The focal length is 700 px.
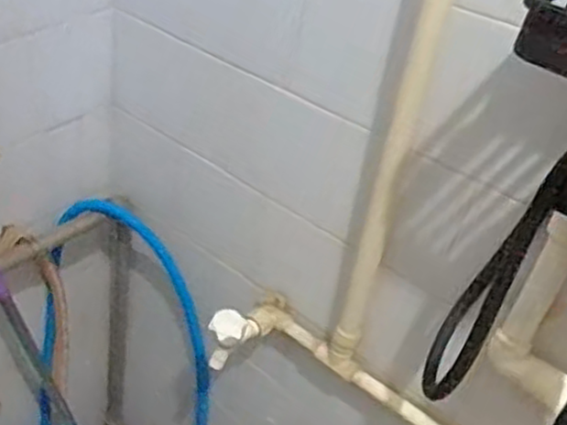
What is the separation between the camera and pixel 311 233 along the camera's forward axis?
48.26 inches

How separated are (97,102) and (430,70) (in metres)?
0.494

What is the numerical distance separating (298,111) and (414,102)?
47.6 cm

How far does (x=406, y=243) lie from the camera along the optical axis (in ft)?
2.533

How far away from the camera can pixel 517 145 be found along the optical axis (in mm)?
684

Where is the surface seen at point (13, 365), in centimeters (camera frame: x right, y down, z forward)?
(-43.6, 24.9, 106.5)

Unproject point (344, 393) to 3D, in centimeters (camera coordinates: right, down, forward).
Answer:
(7.2, 23.3, 93.0)

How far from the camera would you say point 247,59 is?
1049 millimetres

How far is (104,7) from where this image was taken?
0.895 meters

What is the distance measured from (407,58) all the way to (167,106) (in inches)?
18.76

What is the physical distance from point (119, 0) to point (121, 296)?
53.3 centimetres

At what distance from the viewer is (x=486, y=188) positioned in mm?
712

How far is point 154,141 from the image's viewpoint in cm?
105.8

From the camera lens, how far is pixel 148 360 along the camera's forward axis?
1.255 m

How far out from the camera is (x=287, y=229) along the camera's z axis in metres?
1.219

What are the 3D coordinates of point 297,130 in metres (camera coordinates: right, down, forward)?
(0.015, -0.132, 1.151)
